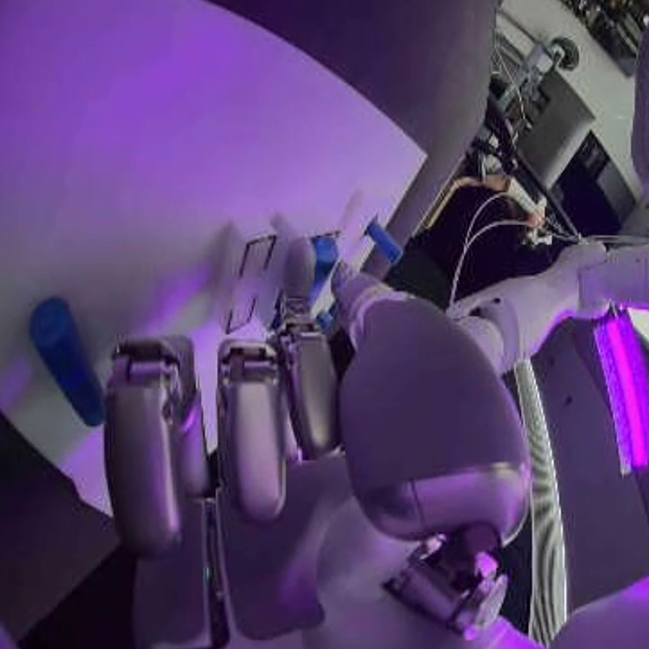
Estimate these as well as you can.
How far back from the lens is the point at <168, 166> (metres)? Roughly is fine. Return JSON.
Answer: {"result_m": 0.06}
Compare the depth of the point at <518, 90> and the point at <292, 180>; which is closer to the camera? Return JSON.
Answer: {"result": "point at <292, 180>"}
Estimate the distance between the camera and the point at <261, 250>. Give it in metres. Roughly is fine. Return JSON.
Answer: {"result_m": 0.11}
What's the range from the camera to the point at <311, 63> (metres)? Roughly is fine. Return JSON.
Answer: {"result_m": 0.08}
